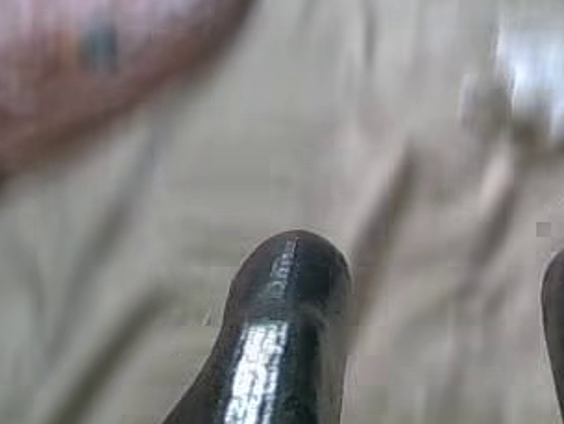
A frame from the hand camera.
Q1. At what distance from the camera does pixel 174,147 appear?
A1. 0.657 meters

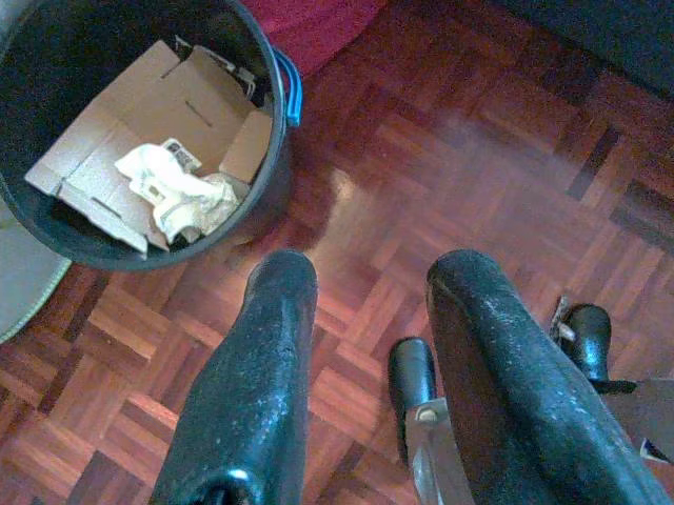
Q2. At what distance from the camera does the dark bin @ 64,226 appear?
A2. 0.419 meters

